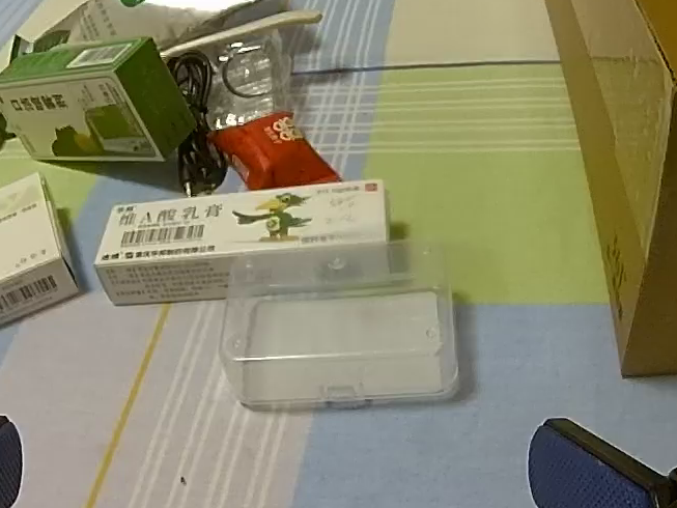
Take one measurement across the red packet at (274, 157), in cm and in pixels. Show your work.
True size ≈ 3.5 cm
Edges: (244, 180), (303, 136)
Size in the image = sqrt((303 - 244)^2 + (180 - 136)^2) = 74 px
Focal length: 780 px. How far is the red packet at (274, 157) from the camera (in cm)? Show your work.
Depth = focal length * true size / size in the image = 780 * 3.5 / 74 = 36.9 cm
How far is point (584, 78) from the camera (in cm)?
32.2
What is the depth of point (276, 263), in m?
0.31
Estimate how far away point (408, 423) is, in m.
0.27
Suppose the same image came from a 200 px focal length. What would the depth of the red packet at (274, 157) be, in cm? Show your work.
Depth = focal length * true size / size in the image = 200 * 3.5 / 74 = 9.5 cm
